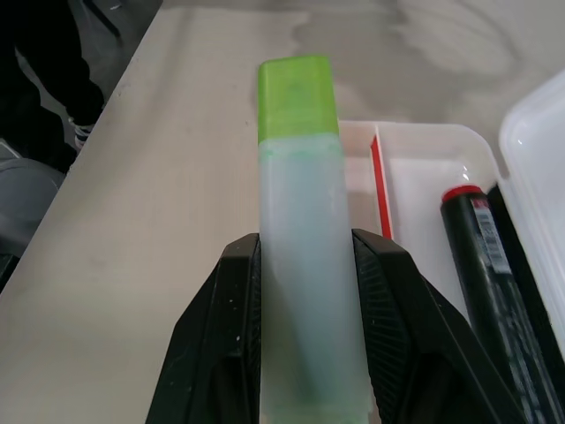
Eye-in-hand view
Of the two, the point at x=317, y=157 and the point at x=156, y=98, which is closest to the camera? Format: JSON
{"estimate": "point at x=317, y=157"}
what depth is the point at x=52, y=174 at
(in mm) Format: JSON
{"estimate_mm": 342}
What depth would a depth sensor at the camera report for the point at x=183, y=224, in mm? Format: JSON
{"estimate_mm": 158}
distance from the point at x=317, y=157 to the point at x=183, y=224, in mm? Format: JSON
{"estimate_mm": 84}
Identify whichever of the point at x=159, y=153 and the point at x=291, y=341 lies farther from the camera. Format: JSON
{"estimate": "point at x=159, y=153"}
Roughly how far is the point at x=291, y=341 from the point at x=508, y=162 in the actual scene, in mm? Format: JSON
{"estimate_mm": 121}
